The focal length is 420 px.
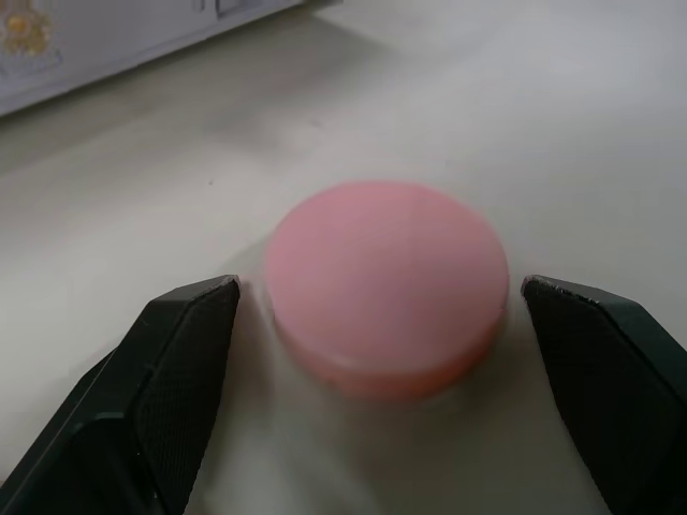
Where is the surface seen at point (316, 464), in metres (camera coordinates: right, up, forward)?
(-0.005, -0.042, 0.084)

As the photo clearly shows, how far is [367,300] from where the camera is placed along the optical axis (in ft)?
0.27

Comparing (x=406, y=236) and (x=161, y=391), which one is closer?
(x=161, y=391)

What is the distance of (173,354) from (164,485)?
0.02m

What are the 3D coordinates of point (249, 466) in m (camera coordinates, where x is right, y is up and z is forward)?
(-0.018, -0.042, 0.084)

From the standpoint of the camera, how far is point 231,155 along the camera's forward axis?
6.01 inches

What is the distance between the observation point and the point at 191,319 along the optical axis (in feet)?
0.23

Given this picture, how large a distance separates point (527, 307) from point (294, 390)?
60 mm

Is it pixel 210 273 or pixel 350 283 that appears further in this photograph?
pixel 210 273

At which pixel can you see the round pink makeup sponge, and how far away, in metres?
(385, 281), 0.084 metres

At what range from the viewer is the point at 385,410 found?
90 mm

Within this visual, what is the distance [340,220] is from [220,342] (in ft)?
0.12

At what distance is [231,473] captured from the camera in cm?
8.3

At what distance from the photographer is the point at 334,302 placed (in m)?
0.08

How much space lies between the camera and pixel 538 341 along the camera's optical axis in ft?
0.32

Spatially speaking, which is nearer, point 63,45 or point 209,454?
point 209,454

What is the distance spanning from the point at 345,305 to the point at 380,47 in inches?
6.55

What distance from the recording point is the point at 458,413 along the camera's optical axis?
0.09 meters
